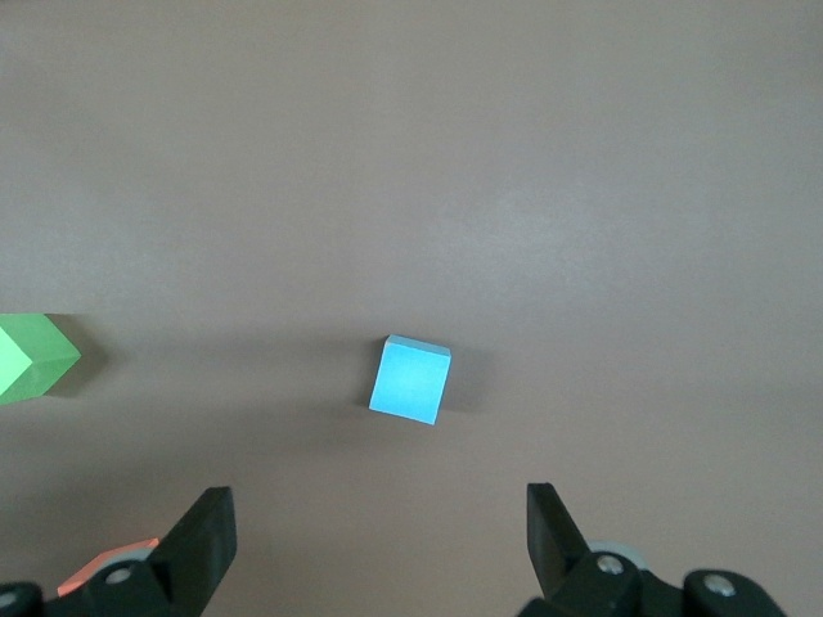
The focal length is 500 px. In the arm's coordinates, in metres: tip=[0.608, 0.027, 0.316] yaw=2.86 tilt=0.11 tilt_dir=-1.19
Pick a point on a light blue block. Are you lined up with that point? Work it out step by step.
Light blue block: at (409, 384)
Going straight down, the gripper lands at: (419, 370)
Offset right in the image ≈ -0.009 m
Offset up in the image ≈ -0.013 m
Image right, in the arm's axes = (cos(yaw), sin(yaw)) = (cos(2.86), sin(2.86)) = (-0.961, 0.278)
Image up, in the arm's axes = (-sin(yaw), cos(yaw)) = (-0.278, -0.961)
Move = offset right × image right + offset up × image up = -0.009 × (-0.961, 0.278) + (-0.013) × (-0.278, -0.961) = (0.012, 0.010) m
New position = tip + move = (0.608, 0.027) + (0.012, 0.010) = (0.620, 0.037) m
Length of the move = √(0.012² + 0.010²) = 0.016 m
Lined up (within 0.02 m)? 0.016 < 0.02, so yes
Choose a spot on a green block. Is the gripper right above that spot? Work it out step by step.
Green block: at (35, 352)
Going straight down, the gripper lands at: (419, 370)
Offset right in the image ≈ -0.352 m
Offset up in the image ≈ 0.016 m
Image right, in the arm's axes = (cos(yaw), sin(yaw)) = (cos(2.86), sin(2.86)) = (-0.961, 0.278)
Image up, in the arm's axes = (-sin(yaw), cos(yaw)) = (-0.278, -0.961)
Move = offset right × image right + offset up × image up = -0.352 × (-0.961, 0.278) + 0.016 × (-0.278, -0.961) = (0.334, -0.113) m
New position = tip + move = (0.608, 0.027) + (0.334, -0.113) = (0.942, -0.086) m
Length of the move = √(0.334² + (-0.113)²) = 0.353 m
Lined up (within 0.02 m)? 0.353 ≥ 0.02, so no
